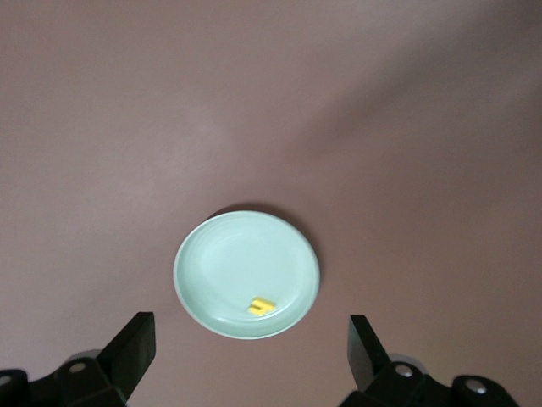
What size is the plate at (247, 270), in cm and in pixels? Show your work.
Actual size ~ 20.0 cm
Edges: (174, 275), (318, 275)
Apparent size = 318 - 174 = 144 px
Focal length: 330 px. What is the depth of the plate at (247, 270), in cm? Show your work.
Distance from the camera = focal length * actual size / apparent size = 330 * 20.0 / 144 = 45.8 cm
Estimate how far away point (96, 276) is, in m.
0.484
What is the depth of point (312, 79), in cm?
39.8
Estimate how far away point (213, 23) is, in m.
0.381
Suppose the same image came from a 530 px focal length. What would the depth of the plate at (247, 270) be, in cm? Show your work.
Distance from the camera = focal length * actual size / apparent size = 530 * 20.0 / 144 = 73.6 cm
